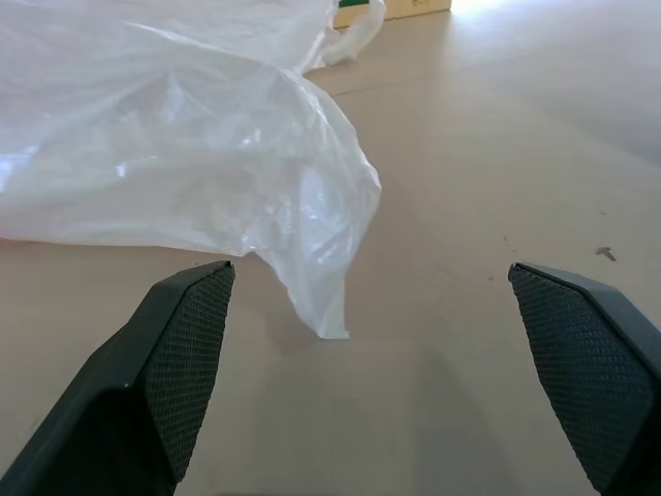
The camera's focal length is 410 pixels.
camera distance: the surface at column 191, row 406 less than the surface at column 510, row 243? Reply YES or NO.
YES
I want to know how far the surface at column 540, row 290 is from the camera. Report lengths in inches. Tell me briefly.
3.5 in or so.
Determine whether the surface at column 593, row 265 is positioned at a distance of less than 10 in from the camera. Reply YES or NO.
YES
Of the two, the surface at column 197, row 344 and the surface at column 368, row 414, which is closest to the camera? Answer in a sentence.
The surface at column 197, row 344 is the nearer one.
